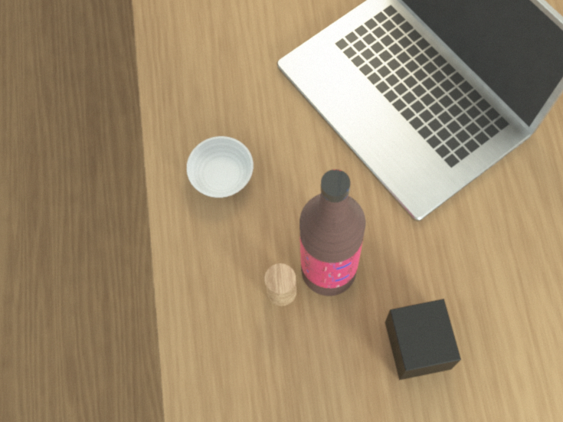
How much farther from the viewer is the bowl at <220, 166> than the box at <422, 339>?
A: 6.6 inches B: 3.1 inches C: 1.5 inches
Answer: A
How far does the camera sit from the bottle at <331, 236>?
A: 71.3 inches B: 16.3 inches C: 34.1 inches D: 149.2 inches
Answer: C
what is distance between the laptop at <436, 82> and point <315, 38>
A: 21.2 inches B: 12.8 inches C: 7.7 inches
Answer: C
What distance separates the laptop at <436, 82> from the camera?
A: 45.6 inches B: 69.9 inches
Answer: A
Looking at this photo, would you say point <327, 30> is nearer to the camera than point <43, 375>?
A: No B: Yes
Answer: B
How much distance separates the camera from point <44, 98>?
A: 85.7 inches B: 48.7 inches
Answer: A
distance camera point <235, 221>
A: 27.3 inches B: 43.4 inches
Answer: B
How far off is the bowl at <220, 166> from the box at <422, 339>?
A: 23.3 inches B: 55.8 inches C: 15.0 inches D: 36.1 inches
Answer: C
